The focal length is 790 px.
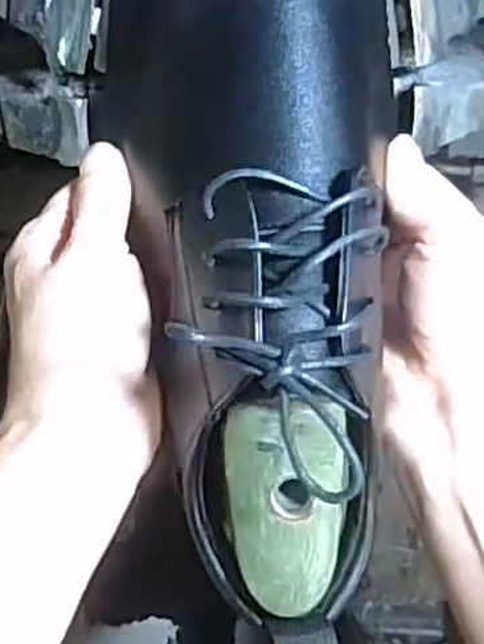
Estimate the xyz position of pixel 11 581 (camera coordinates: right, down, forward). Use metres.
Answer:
(-0.082, 0.092, 0.286)

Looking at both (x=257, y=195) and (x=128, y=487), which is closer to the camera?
(x=257, y=195)

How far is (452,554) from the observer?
30.2cm

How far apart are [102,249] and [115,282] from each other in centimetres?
1.5

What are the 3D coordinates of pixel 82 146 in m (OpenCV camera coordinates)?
(-0.069, -0.076, 0.332)

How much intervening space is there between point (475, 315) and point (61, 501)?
0.165 metres

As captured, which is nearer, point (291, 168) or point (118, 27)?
point (291, 168)

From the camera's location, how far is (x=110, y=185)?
1.026 feet

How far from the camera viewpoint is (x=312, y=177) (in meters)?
0.272

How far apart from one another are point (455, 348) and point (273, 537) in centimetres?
9.3

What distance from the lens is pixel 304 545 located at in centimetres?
26.8

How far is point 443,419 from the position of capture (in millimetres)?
294

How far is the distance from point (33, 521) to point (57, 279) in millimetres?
86

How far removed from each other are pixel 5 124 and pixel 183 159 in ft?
0.354

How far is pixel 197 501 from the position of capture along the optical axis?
0.284 m

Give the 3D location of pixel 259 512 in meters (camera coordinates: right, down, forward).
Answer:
(0.005, 0.062, 0.267)

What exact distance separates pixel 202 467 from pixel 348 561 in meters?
0.062

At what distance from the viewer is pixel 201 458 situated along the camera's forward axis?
0.912ft

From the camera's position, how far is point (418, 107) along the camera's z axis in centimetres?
33.8

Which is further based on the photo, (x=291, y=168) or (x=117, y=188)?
(x=117, y=188)

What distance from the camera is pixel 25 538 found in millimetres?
285
